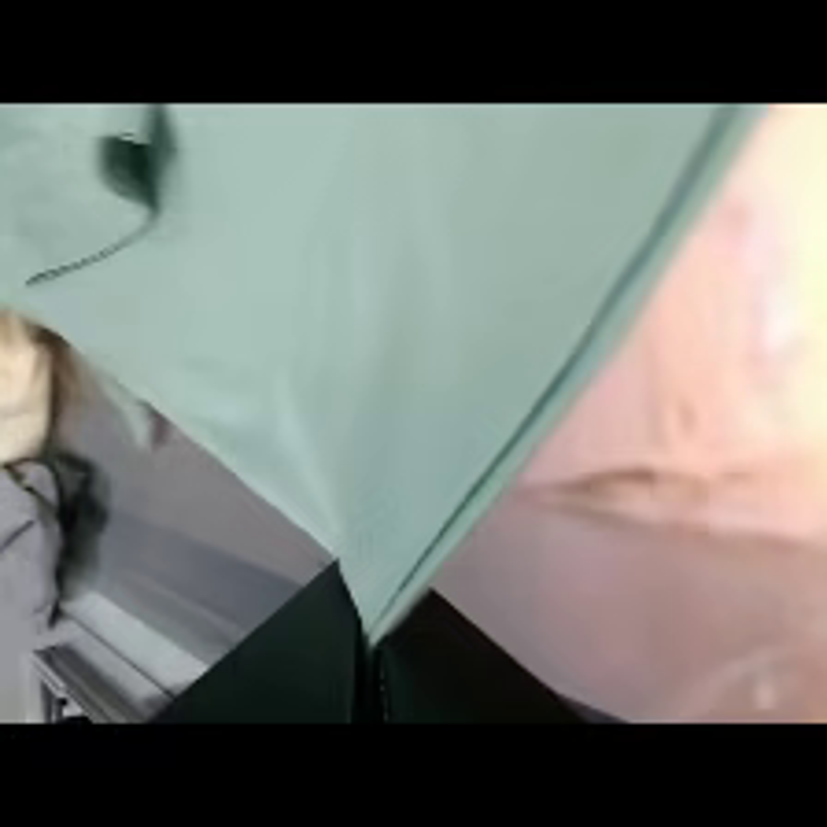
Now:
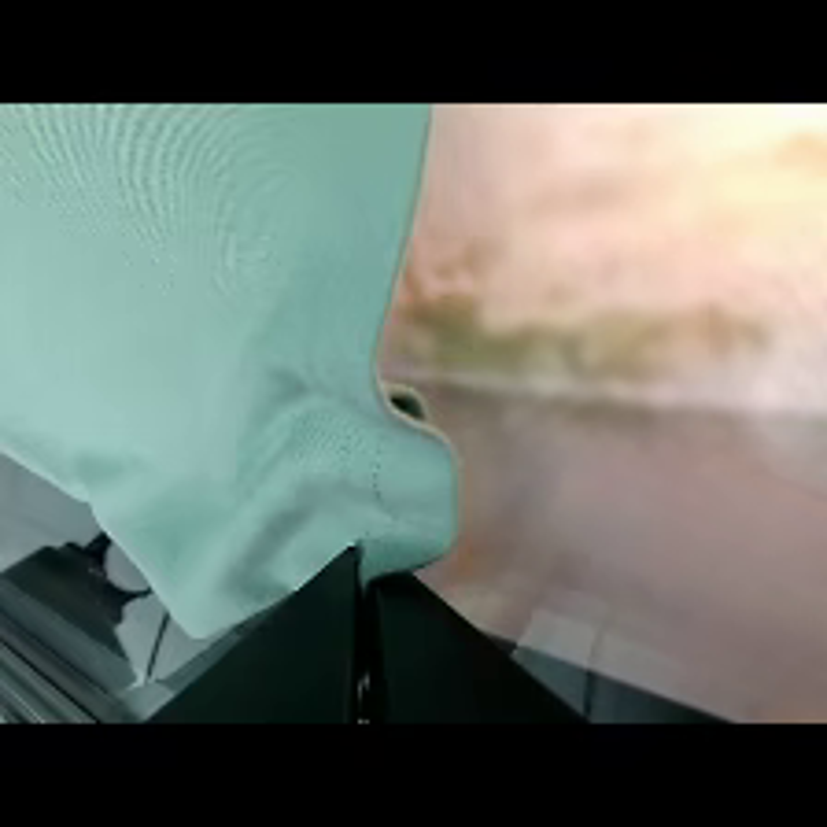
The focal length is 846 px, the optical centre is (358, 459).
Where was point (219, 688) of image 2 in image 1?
on the gripper
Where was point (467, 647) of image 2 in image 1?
on the gripper
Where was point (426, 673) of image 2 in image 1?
on the gripper
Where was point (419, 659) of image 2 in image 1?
on the gripper
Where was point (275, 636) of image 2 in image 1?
on the gripper
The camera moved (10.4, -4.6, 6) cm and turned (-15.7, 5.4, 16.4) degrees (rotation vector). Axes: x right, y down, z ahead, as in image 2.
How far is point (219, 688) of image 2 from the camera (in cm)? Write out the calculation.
Same point in image 1: it moves with the camera, so can't triangulate
Depth ≈ 13.0 cm
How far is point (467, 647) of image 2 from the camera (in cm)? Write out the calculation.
Same point in image 1: it moves with the camera, so can't triangulate
Depth ≈ 14.6 cm
